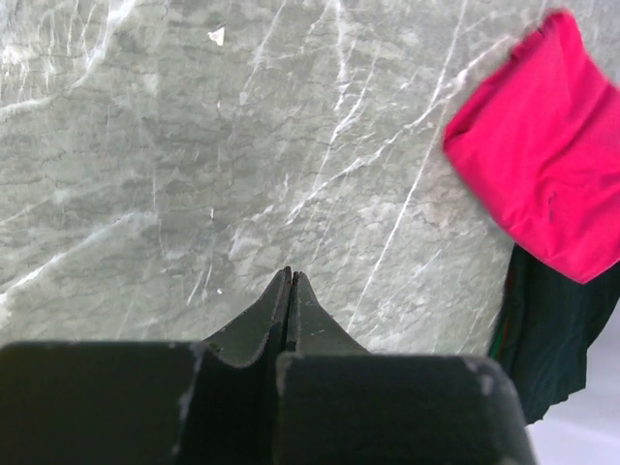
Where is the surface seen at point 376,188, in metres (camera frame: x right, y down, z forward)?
(0.057, -0.039, 0.320)

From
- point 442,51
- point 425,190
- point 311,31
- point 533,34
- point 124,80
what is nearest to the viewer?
point 124,80

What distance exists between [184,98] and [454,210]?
0.293m

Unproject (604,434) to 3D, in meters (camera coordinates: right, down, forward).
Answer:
(0.481, 0.325, 0.612)

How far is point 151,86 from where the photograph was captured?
202 millimetres

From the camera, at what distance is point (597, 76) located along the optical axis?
1.299 feet

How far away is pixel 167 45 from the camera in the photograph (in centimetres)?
20.0

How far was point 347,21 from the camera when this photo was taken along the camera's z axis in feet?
0.851

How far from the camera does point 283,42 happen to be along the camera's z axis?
0.778 feet

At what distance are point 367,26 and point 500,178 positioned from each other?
193 mm

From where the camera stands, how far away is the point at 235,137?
0.777 ft

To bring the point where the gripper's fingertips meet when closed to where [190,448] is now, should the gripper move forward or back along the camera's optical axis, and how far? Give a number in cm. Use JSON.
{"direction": "back", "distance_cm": 11.4}

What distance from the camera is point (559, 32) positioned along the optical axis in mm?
376

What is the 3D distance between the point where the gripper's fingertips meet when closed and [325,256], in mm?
160

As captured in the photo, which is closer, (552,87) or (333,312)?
(333,312)

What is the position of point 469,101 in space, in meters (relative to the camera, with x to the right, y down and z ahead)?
(0.152, -0.127, 0.357)

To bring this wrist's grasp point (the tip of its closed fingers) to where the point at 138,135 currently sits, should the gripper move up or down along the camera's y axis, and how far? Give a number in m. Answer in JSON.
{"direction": "up", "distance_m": 0.072}

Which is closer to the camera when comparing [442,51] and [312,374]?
[312,374]

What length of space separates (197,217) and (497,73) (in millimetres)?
324

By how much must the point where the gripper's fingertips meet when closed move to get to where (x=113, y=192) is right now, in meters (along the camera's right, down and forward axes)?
(-0.100, -0.041, 0.056)

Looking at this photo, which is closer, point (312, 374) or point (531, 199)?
point (312, 374)

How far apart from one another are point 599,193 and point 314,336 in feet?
1.328

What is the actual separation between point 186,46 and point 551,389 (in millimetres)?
616

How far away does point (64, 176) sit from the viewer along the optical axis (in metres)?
0.190

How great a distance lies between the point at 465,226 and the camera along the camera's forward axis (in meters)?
0.417

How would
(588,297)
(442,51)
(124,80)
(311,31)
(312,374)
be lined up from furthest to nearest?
1. (588,297)
2. (442,51)
3. (311,31)
4. (124,80)
5. (312,374)

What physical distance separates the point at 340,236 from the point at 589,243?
0.816 feet
